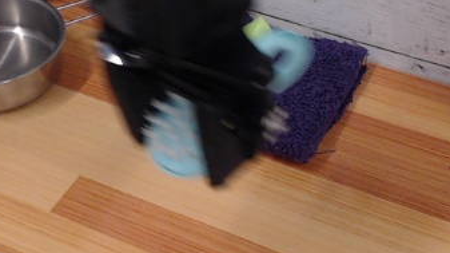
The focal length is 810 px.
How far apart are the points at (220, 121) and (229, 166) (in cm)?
2.8
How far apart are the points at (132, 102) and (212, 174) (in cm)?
5.0
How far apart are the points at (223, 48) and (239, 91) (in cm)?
1.8
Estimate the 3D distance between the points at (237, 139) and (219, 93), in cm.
3.3
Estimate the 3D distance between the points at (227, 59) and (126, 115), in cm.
7.9
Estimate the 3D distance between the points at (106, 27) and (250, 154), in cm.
8.6
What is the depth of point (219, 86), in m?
0.322
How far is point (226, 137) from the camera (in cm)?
32.7
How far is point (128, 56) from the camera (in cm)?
35.4
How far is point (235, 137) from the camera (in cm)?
33.1
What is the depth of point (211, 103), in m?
0.320
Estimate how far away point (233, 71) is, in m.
0.309
